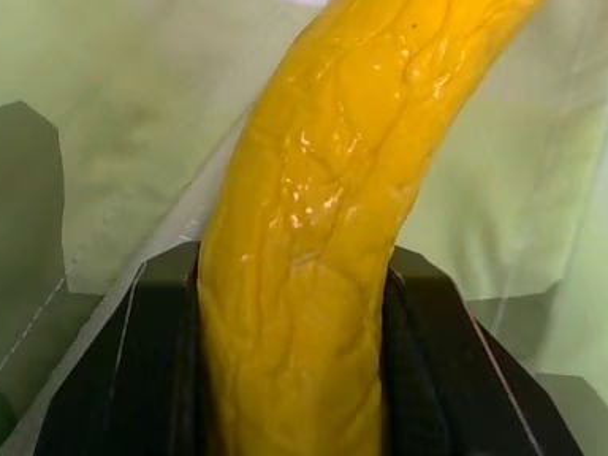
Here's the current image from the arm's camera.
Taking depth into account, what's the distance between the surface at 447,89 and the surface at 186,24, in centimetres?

5 centimetres.

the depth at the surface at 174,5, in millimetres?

103 millimetres.

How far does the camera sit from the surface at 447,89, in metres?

0.08 metres.

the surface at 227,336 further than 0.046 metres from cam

Yes.

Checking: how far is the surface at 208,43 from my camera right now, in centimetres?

11 centimetres.

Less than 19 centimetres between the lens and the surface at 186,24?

Yes.

